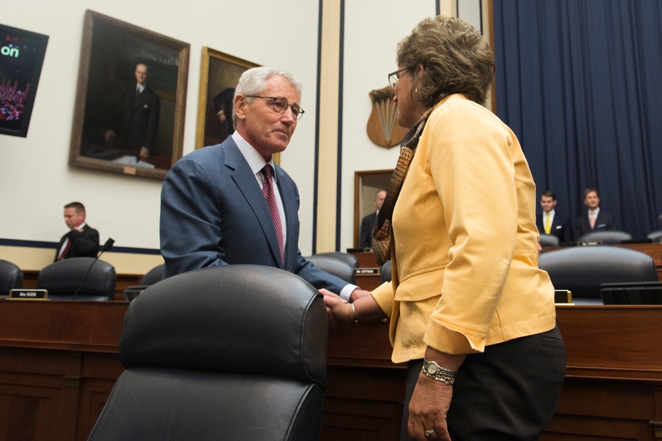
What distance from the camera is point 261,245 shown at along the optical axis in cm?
184

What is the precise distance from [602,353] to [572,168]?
7.94 metres

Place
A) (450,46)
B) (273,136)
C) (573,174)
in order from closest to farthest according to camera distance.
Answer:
(450,46)
(273,136)
(573,174)

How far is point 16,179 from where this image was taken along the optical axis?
5.74 metres

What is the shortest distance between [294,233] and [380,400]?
67cm

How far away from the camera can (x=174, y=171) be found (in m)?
1.83

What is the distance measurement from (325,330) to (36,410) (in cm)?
157

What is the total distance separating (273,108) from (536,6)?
336 inches

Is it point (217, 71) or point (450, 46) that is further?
point (217, 71)

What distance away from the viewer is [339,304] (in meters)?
1.56

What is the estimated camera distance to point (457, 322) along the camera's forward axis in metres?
1.05

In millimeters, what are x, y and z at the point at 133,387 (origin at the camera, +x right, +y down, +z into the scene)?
(-389, 327, 1152)

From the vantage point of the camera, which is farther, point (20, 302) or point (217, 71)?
point (217, 71)

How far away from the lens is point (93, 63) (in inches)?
247

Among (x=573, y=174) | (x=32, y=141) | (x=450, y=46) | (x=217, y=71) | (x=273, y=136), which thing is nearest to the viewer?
(x=450, y=46)

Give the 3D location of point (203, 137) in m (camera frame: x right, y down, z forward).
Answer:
(-1.56, -1.02, 7.16)

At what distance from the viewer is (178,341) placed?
1121mm

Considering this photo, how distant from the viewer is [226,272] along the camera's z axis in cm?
112

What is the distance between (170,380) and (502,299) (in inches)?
25.9

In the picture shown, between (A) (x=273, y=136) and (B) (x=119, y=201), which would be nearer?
(A) (x=273, y=136)

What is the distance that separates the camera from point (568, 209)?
8.77m

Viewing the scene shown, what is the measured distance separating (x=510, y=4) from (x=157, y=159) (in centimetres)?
617

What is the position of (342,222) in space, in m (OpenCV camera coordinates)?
(0.17, 0.02, 8.48)
